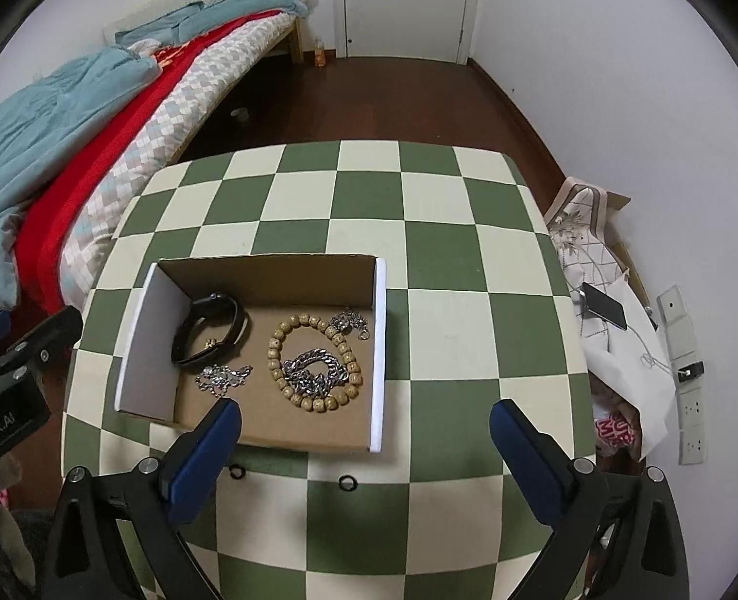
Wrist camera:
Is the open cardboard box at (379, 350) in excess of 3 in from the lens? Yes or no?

Yes.

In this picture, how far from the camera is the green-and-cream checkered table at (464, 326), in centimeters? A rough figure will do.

25 cm.

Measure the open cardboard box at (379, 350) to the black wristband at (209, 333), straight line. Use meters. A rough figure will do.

0.17 m.

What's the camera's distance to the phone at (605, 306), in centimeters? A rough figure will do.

53 cm.

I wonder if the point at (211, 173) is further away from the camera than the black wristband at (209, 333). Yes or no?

Yes.

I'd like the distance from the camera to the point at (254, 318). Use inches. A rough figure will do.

10 in.

